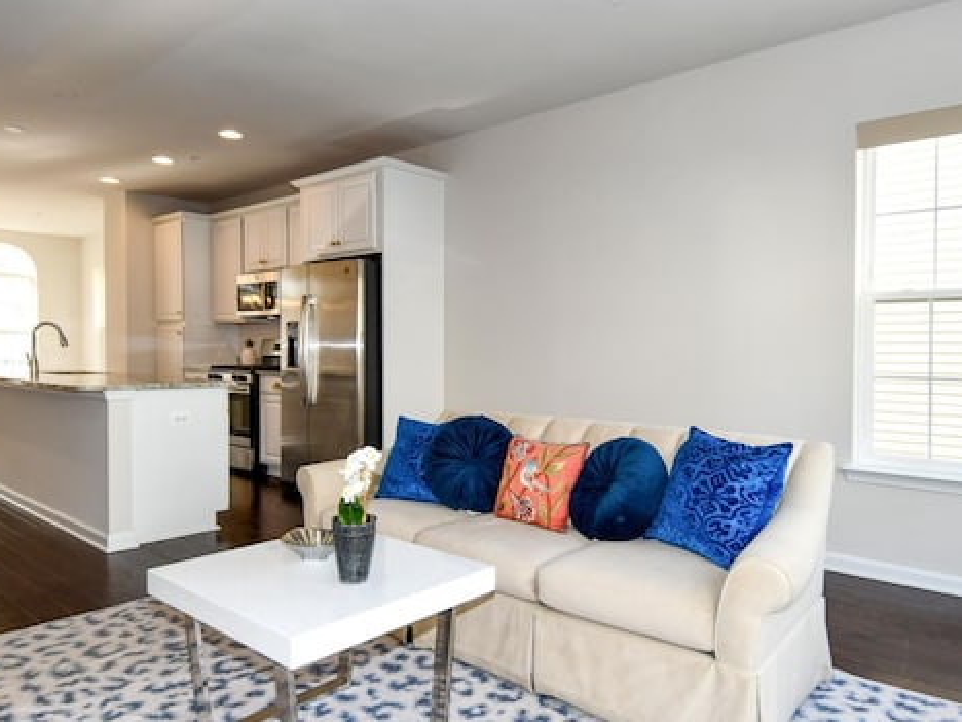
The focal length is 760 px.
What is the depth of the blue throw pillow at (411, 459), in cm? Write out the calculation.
Endpoints: (407, 416), (407, 501)
Real span ~ 37.4 cm
Apparent span = 501 - 416 = 85 px
Distance = focal length * real span / apparent span = 760 * 37.4 / 85 = 334.4 cm
